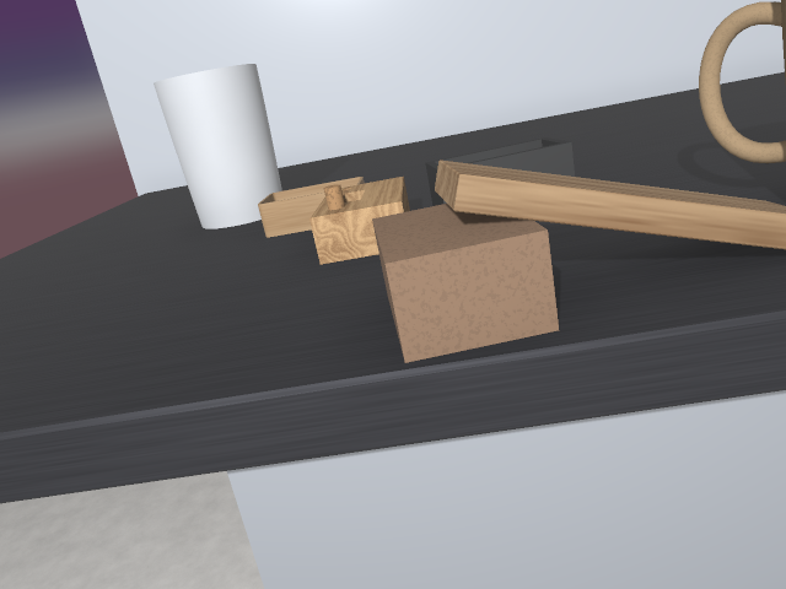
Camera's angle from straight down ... 71 deg
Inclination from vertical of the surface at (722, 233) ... 0 deg
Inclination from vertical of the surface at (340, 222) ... 0 deg
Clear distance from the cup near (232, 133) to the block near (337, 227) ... 12 centimetres
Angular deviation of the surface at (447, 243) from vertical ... 89 deg
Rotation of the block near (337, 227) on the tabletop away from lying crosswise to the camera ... 88 deg
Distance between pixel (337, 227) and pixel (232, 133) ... 21 centimetres
